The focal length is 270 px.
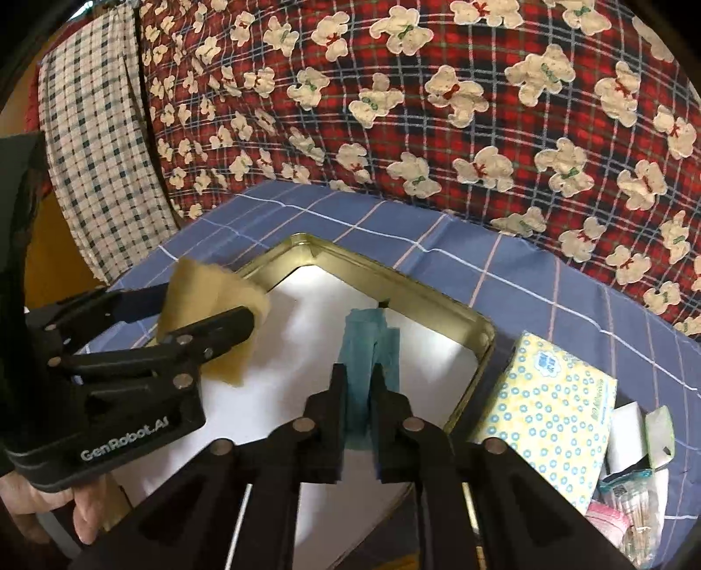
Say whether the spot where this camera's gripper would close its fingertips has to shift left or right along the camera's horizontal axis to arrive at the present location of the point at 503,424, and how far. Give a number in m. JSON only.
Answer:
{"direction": "right", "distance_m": 0.077}

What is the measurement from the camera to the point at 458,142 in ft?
0.85

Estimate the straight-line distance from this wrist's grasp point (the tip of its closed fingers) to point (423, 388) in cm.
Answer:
7.6

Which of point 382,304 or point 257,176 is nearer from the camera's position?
point 382,304

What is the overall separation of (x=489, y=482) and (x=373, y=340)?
6.8cm

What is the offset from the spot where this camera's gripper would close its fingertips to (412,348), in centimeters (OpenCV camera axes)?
(4.5, -0.1, 7.5)

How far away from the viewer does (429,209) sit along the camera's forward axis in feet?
1.18

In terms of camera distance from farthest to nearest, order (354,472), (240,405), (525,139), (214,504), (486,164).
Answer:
1. (486,164)
2. (525,139)
3. (240,405)
4. (354,472)
5. (214,504)

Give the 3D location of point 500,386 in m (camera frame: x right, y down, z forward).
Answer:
(0.085, 0.049, 0.134)

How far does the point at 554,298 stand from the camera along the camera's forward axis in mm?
239

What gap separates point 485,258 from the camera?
287mm

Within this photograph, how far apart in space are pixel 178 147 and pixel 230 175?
0.24 meters

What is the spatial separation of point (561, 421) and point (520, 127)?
280mm

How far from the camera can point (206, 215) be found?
0.42 meters

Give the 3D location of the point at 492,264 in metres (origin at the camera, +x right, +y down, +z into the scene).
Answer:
(0.161, -0.044, 0.281)

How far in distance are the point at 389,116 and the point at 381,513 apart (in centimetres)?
39.2

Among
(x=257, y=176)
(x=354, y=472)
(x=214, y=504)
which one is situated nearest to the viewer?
(x=214, y=504)

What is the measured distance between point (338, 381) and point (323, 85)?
0.38 meters

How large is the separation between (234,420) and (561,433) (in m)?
0.21

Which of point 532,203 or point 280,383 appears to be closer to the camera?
point 280,383

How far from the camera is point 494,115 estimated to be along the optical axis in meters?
0.21

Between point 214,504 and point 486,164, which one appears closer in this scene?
point 214,504

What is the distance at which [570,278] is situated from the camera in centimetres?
25.7

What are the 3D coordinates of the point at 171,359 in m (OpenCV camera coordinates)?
(-0.069, 0.021, 0.083)

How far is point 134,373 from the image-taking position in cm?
7.2

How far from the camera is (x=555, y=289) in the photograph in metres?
0.25

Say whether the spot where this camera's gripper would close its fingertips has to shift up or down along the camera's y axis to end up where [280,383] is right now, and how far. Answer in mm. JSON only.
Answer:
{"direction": "down", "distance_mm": 24}
